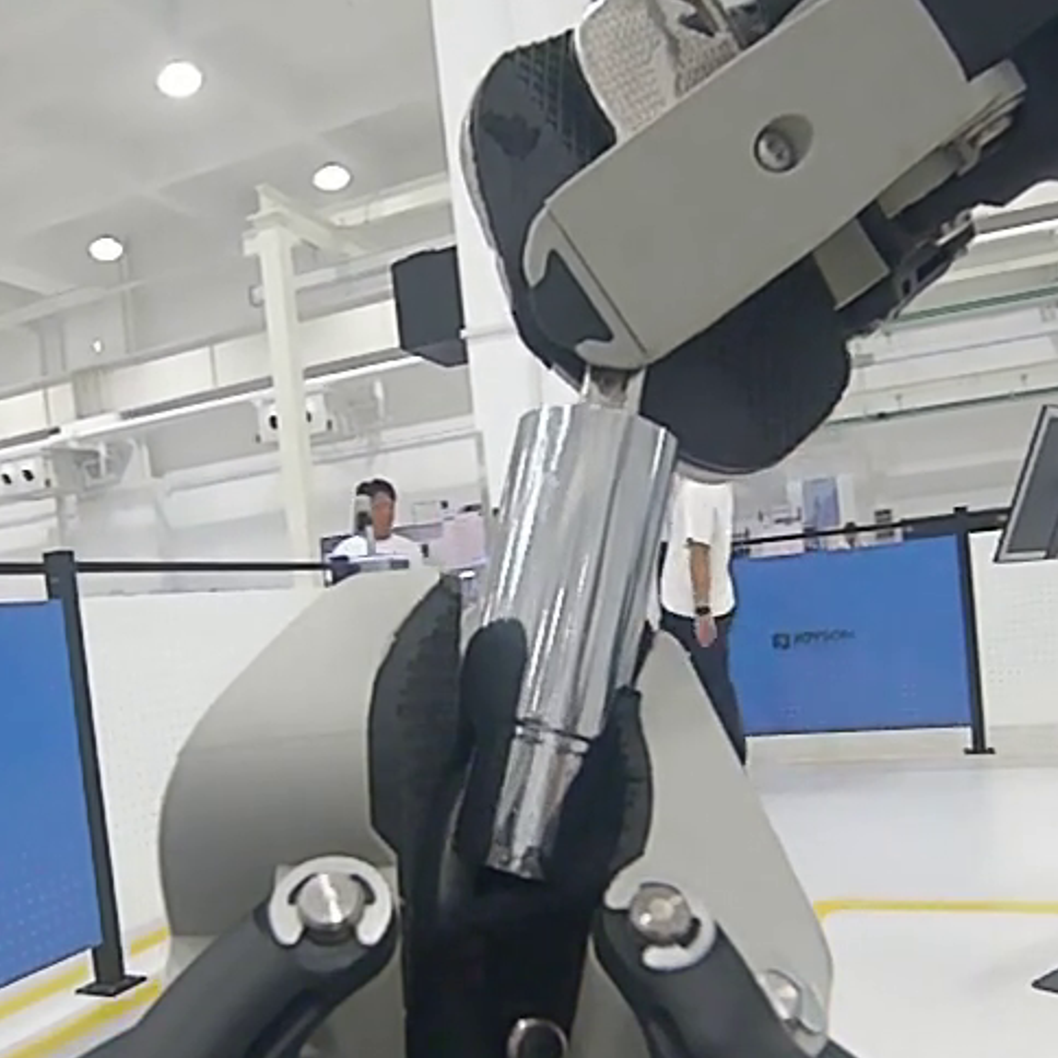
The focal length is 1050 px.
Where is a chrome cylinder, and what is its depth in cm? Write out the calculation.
Location: (591, 475)
Edges: (516, 875), (602, 404)
Apparent size = √((602 - 516)² + (875 - 404)²) = 479 px
Actual size ≈ 5.1 cm
Distance from the camera = focal length · actual size / apparent size = 1050 · 5.1 / 479 = 11.2 cm
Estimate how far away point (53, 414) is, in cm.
593.7
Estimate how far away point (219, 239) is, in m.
5.951
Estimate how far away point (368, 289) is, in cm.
597.0
